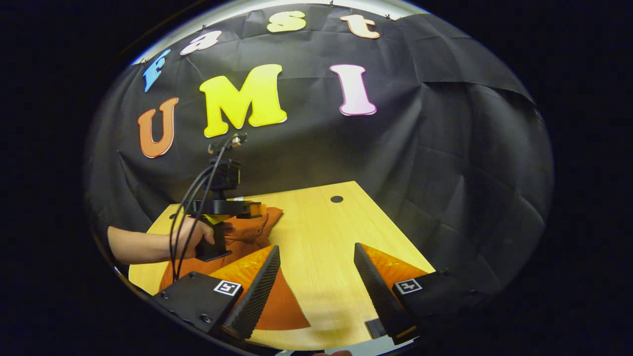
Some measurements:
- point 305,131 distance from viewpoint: 24.1 in
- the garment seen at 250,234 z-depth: 18.5 in
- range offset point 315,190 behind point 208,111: 11.3 in
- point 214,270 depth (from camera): 11.9 in
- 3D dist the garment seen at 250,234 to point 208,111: 23.0 in
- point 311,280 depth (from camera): 12.3 in
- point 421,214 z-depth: 28.6 in
